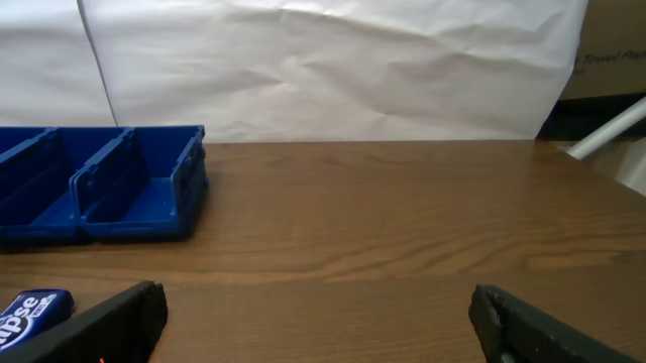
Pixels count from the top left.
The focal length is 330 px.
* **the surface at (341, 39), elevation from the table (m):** 0.184
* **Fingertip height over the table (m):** 0.172
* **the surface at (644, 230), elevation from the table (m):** 0.000
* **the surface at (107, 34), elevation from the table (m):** 0.186
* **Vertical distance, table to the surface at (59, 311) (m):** 0.016
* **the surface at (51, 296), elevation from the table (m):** 0.025
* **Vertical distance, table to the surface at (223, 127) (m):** 0.035
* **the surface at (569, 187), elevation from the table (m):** 0.000
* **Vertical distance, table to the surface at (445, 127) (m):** 0.030
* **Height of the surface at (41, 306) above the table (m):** 0.026
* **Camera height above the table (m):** 0.248
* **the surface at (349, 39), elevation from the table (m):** 0.184
